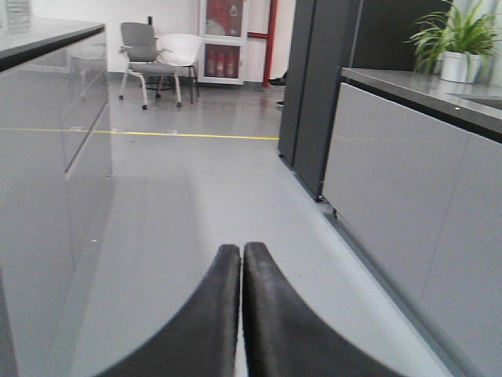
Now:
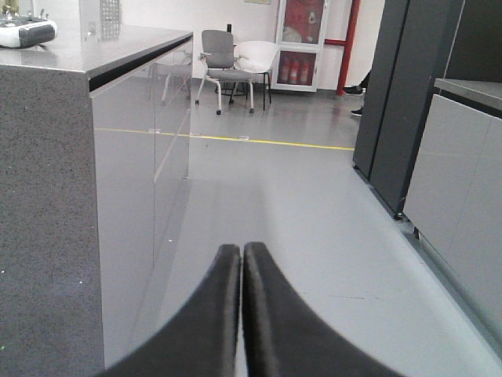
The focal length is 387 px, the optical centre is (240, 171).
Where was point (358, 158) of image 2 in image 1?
[282, 146]
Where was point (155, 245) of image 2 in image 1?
[74, 247]
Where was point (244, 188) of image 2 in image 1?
[172, 183]
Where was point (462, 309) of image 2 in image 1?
[375, 278]
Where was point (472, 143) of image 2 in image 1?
[375, 126]
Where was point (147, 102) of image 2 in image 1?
[49, 97]
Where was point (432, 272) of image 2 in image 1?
[349, 248]
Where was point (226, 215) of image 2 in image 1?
[153, 211]
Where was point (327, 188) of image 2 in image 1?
[254, 177]
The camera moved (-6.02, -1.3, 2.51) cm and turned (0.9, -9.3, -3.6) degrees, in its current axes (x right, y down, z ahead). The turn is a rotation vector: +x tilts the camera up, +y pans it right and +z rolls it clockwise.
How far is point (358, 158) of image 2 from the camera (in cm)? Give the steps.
Match in image 1: (282, 146)
Lens distortion: small
Corrected for the turn = (282, 146) rotated by (-0.9, 9.3, 3.6) degrees = (349, 156)
Parallax in x = 349 - 358 = -9 px, too small to triangulate
Estimated depth: about 296.5 cm
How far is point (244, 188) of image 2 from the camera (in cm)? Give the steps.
Match in image 1: (172, 183)
Lens distortion: small
Corrected for the turn = (172, 183) rotated by (-0.9, 9.3, 3.6) degrees = (235, 187)
Parallax in x = 235 - 244 = -9 px, too small to triangulate
Estimated depth: about 249.4 cm
